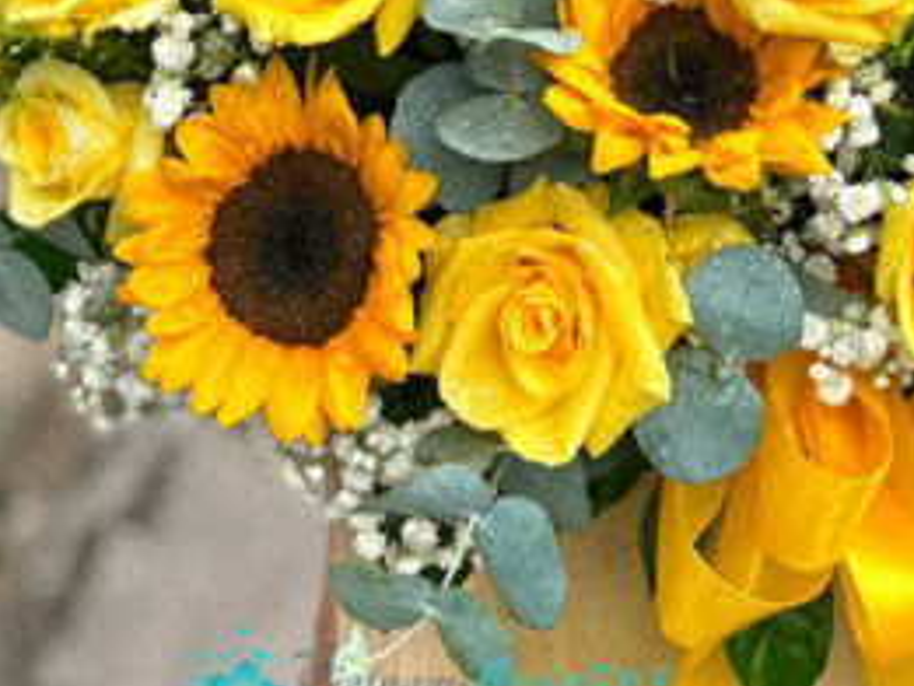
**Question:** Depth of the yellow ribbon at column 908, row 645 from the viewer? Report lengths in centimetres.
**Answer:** It's 112.2cm away.

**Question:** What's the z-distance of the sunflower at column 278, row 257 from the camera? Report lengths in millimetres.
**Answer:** About 1057mm from the camera.

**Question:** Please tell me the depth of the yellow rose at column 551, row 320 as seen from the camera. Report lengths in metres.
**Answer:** 1.039m, roughly.

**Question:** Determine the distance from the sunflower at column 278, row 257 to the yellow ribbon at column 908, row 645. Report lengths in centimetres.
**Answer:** They're about 25.2cm apart.

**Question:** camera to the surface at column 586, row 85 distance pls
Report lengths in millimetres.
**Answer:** It's 1020mm away.

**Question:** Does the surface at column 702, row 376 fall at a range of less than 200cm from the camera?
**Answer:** Yep

